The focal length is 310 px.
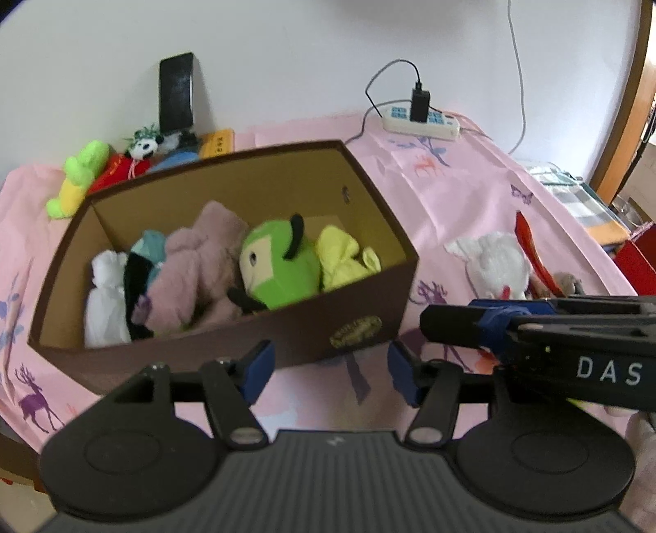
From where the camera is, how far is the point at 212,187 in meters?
0.317

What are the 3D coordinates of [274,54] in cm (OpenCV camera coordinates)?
(-12.5, -43.4, 48.4)

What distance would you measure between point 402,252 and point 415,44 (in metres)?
0.600

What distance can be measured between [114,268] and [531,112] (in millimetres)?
1094

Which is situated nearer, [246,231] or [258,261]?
[258,261]

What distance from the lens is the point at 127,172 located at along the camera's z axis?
0.436 meters

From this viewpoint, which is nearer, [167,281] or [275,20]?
[167,281]

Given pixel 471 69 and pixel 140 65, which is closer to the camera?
pixel 140 65

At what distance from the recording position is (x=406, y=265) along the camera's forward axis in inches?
7.72

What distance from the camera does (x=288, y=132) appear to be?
1.878 ft

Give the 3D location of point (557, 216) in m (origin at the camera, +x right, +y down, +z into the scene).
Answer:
(0.379, -0.096, 0.420)

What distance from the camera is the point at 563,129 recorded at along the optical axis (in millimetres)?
803

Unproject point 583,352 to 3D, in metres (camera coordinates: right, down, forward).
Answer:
(0.063, 0.021, 0.057)

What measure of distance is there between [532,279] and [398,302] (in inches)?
7.67

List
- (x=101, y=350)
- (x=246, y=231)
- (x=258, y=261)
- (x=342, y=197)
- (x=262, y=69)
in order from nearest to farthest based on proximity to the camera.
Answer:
(x=101, y=350) → (x=258, y=261) → (x=246, y=231) → (x=342, y=197) → (x=262, y=69)

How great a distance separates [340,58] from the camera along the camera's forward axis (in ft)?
1.726

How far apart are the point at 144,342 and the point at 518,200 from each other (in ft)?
1.778

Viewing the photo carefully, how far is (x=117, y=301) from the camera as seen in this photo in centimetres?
23.0

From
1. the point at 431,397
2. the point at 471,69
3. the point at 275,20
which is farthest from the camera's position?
the point at 471,69

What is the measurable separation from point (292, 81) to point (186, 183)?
388 millimetres

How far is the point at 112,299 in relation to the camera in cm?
23.0

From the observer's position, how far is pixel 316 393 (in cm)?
24.5

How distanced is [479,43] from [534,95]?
0.291 m
